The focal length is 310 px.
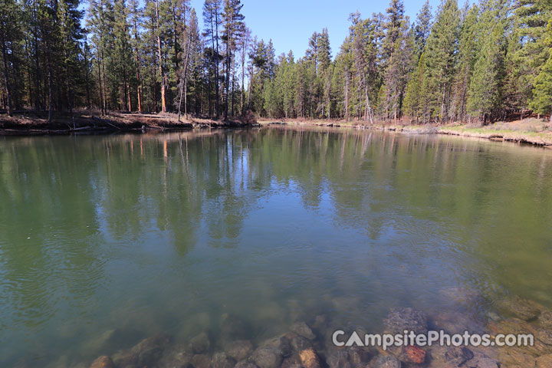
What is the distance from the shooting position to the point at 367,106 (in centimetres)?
6575

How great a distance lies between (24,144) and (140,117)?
18.4m

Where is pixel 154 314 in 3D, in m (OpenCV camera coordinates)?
(-1.85, 1.99, 4.74)

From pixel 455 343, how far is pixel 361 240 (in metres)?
3.40

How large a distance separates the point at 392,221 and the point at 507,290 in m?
3.53

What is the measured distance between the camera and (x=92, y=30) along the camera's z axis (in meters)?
46.8

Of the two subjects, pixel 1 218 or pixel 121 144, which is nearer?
pixel 1 218

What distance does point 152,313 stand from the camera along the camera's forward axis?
476 centimetres

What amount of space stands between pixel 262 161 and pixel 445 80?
4891 centimetres

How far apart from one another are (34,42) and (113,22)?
15.8 m

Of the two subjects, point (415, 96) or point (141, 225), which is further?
point (415, 96)

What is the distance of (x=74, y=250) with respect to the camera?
22.1ft

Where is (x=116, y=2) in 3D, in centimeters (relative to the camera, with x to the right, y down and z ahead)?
(-2448, -2777, 4772)

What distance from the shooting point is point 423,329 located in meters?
4.55

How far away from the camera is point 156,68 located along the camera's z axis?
4959 cm

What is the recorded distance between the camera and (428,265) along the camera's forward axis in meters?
6.42

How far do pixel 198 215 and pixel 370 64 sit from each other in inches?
2900

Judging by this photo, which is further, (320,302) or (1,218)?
(1,218)

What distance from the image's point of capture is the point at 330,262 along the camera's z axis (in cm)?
644

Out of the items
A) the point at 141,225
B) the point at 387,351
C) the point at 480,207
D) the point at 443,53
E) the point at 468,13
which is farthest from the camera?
the point at 468,13

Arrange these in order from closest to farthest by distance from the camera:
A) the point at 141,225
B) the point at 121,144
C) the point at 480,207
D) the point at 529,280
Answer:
the point at 529,280 < the point at 141,225 < the point at 480,207 < the point at 121,144

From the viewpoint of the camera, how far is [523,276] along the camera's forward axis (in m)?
6.06

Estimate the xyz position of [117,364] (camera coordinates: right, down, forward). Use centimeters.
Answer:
(-193, 220, 379)
